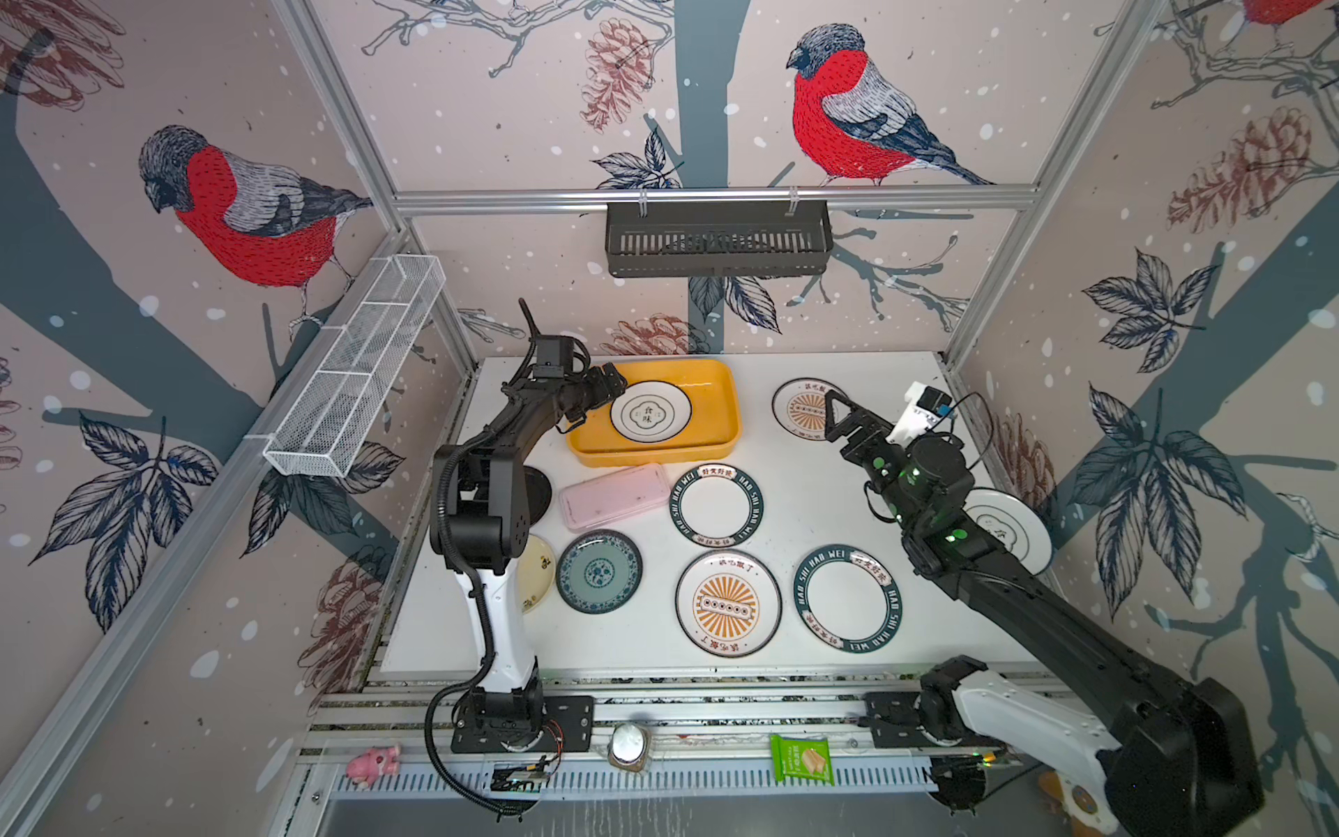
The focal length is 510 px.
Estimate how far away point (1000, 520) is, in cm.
95.1
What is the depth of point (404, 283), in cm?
93.9
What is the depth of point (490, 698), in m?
0.643
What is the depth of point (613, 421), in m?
1.088
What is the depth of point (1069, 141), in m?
0.852
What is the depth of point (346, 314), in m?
0.800
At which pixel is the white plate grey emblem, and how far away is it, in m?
(649, 412), 1.107 m
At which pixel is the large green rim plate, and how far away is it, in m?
(846, 596), 0.861 m
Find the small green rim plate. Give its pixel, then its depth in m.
(714, 504), 0.974 m
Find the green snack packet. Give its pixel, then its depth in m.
(805, 759), 0.702 m
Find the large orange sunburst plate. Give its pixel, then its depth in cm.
(729, 605), 85.2 cm
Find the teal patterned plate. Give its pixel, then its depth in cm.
(598, 571), 89.3 cm
